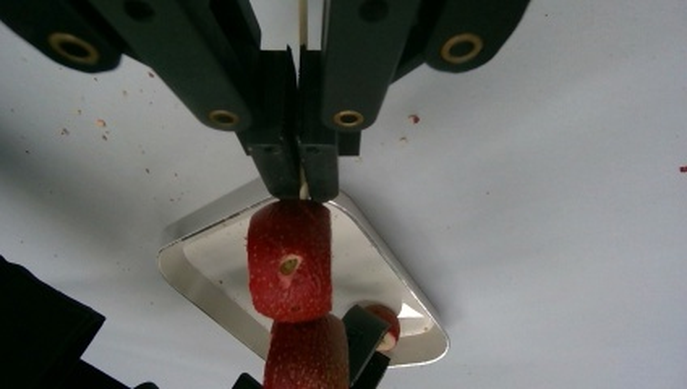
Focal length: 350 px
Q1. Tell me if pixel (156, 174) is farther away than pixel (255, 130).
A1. Yes.

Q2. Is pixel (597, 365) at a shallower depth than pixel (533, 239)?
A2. No.

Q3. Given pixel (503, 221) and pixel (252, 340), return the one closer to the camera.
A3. Pixel (503, 221).

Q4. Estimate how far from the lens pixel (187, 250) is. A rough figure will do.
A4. 0.23 meters.

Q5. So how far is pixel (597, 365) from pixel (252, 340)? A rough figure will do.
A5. 0.23 meters.

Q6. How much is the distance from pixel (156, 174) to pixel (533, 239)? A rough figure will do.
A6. 0.20 meters.

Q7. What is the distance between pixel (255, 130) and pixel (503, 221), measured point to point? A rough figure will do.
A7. 0.13 meters.

